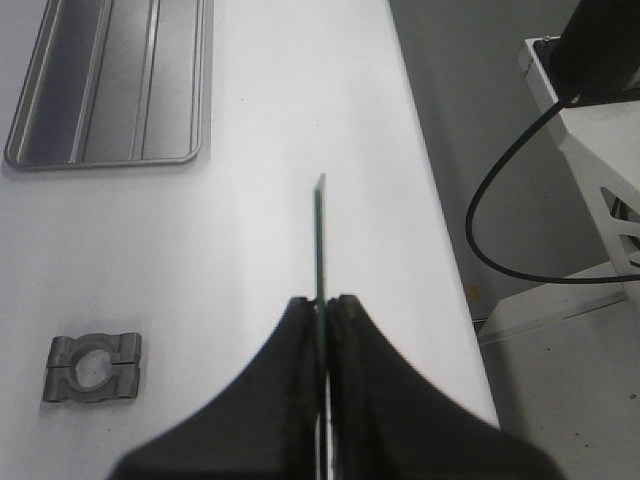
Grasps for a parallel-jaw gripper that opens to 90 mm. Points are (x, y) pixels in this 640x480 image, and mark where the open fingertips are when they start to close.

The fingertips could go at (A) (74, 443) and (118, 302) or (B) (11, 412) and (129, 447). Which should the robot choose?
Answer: A

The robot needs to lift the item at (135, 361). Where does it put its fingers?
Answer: [[86, 422], [106, 318]]

